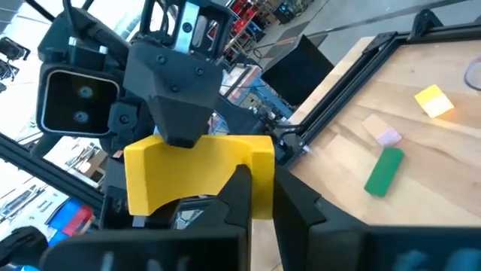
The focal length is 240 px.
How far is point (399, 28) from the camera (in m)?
2.120
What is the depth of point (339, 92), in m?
0.582
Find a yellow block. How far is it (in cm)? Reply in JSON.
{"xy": [433, 101], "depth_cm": 34.5}
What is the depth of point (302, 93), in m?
2.509
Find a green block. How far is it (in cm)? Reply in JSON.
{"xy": [383, 174], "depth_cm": 34.8}
